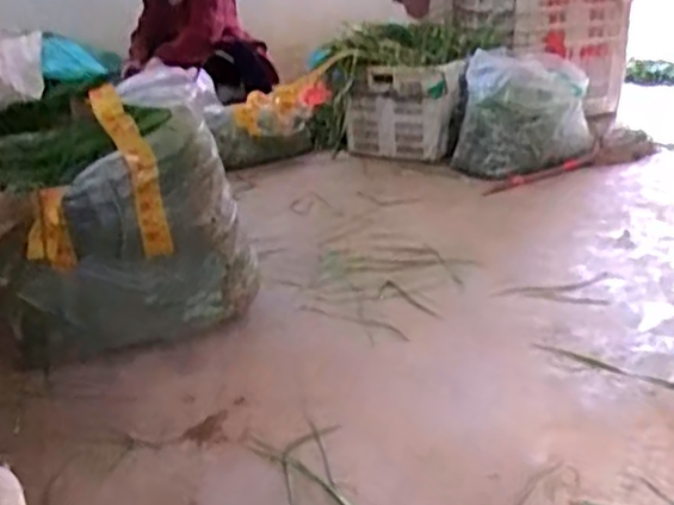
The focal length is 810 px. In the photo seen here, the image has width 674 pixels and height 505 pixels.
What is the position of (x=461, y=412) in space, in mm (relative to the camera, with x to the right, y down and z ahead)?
(228, 296, 1504)

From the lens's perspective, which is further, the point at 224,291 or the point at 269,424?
the point at 224,291

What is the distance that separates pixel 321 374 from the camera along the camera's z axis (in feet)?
5.40

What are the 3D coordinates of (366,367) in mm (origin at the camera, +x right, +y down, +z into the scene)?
(62, 239, 1685)

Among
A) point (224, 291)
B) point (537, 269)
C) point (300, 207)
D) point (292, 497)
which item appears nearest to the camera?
point (292, 497)

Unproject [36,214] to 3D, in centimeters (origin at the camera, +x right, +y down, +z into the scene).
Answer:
(-61.9, -7.7, 164.3)

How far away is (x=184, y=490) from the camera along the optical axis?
4.359 feet

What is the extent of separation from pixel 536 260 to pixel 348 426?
94.8 centimetres

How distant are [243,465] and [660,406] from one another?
767mm

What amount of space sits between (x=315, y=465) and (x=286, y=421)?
0.13m

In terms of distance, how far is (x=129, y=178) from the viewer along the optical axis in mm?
1663

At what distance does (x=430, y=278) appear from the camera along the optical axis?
210.7 centimetres

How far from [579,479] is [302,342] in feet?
2.29

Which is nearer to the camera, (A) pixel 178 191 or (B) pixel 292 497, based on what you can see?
(B) pixel 292 497

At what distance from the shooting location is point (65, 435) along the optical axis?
4.745ft

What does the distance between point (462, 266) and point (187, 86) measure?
84.0 cm

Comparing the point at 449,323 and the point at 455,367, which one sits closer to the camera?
the point at 455,367

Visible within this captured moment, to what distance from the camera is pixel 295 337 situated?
1.83 m

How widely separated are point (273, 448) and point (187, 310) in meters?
0.48

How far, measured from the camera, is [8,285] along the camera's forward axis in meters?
1.67

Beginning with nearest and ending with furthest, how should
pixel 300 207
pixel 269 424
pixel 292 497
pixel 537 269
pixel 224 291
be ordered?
pixel 292 497, pixel 269 424, pixel 224 291, pixel 537 269, pixel 300 207

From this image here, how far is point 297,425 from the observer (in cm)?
148.2

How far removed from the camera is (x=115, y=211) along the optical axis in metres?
1.69
